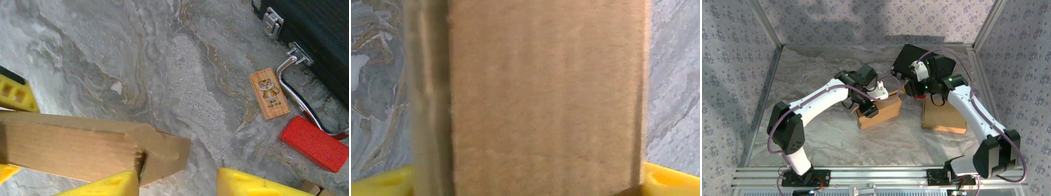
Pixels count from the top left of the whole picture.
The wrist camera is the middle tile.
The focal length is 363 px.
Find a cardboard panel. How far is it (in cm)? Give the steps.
Position in the image: (540, 38)
Opposite edges: (450, 46), (648, 46)
Size in pixels = 648 - 450 = 198 px
True size: about 3.6 cm
Depth = focal length * true size / size in pixels = 363 * 3.6 / 198 = 6.6 cm
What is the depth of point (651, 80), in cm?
22.1
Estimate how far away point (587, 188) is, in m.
0.07
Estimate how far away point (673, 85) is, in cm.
22.3
